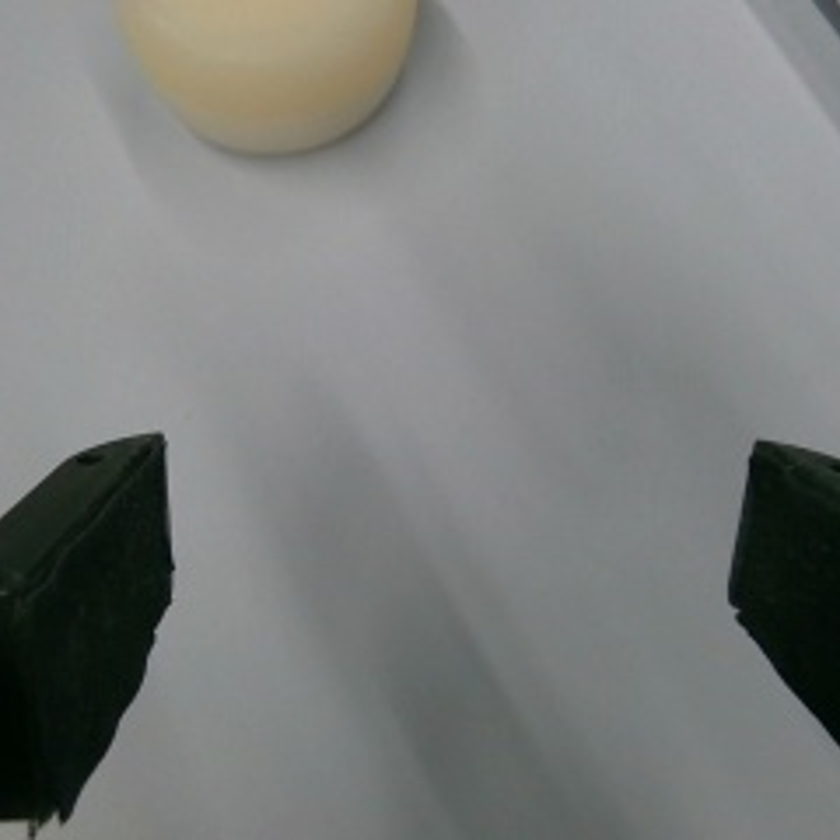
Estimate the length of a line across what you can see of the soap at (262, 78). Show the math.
Physical span ≈ 5.4 cm
Edge pixels: (148, 78), (397, 78)
Apparent span = 397 - 148 = 249 px
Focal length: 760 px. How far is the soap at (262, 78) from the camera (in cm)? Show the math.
Depth = focal length · physical span / apparent span = 760 · 5.4 / 249 = 16.5 cm
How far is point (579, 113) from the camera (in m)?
0.184
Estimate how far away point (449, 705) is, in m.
0.153
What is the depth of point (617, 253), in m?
0.175
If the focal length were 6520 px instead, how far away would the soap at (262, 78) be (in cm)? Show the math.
Depth = focal length · physical span / apparent span = 6520 · 5.4 / 249 = 141.4 cm
